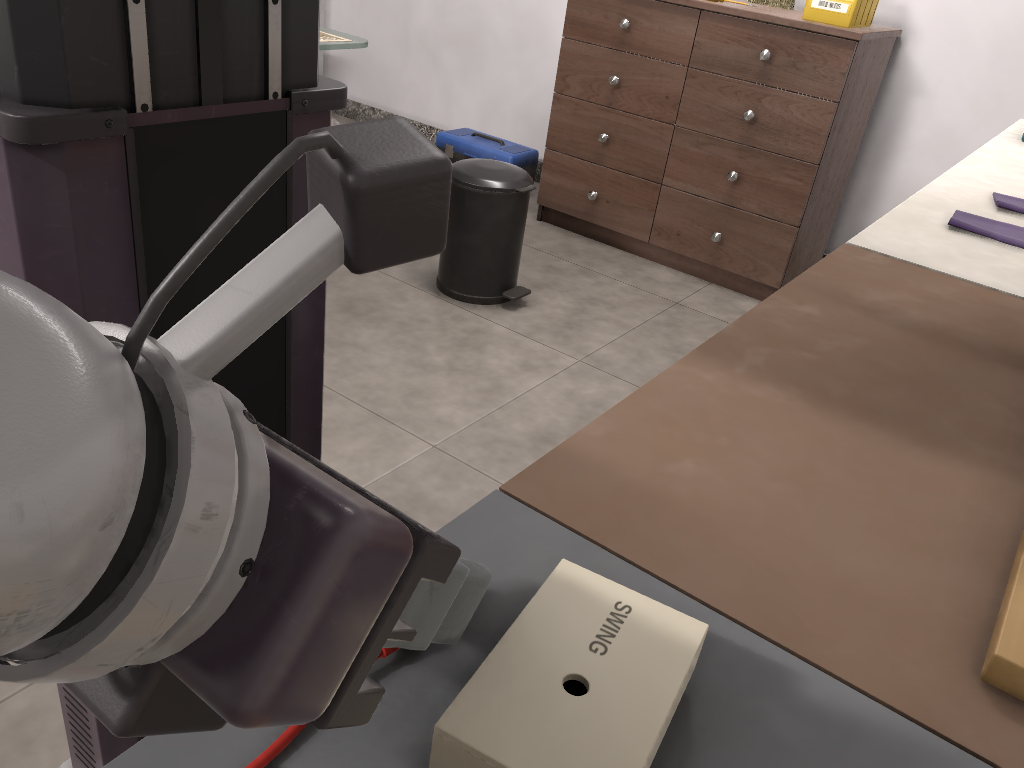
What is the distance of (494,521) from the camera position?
1.235ft

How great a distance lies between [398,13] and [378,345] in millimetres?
2308

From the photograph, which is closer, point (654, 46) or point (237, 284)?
point (237, 284)

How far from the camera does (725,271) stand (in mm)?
2878

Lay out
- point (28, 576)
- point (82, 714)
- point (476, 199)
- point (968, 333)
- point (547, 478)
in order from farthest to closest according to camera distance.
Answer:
point (476, 199) > point (82, 714) > point (968, 333) > point (547, 478) > point (28, 576)

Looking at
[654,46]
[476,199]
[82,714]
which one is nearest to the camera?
[82,714]

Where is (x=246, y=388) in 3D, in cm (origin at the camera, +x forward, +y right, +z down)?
(66.3, -20.9, 0.4)

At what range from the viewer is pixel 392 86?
13.197ft

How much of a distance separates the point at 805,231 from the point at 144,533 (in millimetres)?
2834

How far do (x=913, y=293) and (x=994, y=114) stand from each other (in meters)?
2.378

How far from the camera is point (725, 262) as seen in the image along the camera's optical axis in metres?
2.833

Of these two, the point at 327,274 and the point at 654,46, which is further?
the point at 654,46

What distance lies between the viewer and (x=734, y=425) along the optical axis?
0.480 metres

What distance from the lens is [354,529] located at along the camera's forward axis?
0.169 meters

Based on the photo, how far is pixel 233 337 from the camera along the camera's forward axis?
166mm

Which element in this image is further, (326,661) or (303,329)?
(303,329)

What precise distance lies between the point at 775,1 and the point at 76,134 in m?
2.806

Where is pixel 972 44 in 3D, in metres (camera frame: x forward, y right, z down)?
(2.611, 1.426, -1.051)

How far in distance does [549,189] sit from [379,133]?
305.2 centimetres

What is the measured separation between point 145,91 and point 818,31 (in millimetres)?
2364

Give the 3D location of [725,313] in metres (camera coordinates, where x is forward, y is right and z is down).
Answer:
(2.702, 0.684, -0.226)

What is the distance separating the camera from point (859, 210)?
296.7cm

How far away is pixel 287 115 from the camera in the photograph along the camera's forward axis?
0.590m
